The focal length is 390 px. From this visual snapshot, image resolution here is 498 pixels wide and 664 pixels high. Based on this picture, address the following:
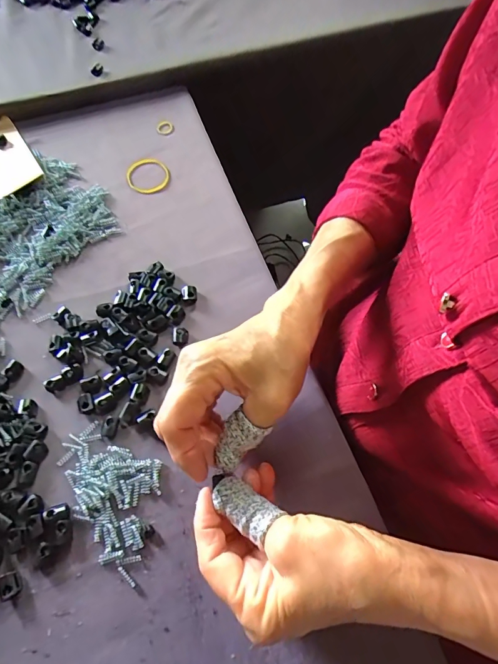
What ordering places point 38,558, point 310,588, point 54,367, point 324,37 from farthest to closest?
point 324,37, point 54,367, point 38,558, point 310,588

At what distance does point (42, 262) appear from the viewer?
36.0cm

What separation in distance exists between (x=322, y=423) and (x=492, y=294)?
0.501ft

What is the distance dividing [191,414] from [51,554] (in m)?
0.140

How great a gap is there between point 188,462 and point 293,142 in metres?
0.607

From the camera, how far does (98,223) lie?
0.384 m

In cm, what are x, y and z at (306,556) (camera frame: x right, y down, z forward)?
(2.8, 11.1, 19.1)

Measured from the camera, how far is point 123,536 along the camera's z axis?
25.7 cm

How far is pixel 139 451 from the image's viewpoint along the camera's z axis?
283mm

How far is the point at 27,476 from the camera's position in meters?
0.272

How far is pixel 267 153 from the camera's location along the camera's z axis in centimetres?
64.9

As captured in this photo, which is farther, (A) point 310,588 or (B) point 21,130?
(B) point 21,130

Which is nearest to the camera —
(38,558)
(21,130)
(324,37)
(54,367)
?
(38,558)

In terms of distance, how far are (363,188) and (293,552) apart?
25.9 cm

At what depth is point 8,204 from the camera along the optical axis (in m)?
0.386

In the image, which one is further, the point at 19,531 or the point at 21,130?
the point at 21,130

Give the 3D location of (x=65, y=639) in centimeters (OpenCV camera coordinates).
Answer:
(-11.1, 18.7, 23.5)

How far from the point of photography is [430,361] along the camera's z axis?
243 millimetres

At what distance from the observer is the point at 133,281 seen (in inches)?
13.57

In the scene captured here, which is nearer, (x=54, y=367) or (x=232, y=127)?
(x=54, y=367)

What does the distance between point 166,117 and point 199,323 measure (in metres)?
0.284

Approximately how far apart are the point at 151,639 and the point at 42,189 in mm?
402

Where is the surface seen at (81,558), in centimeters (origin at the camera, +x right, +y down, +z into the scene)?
(-11.0, 14.9, 25.4)
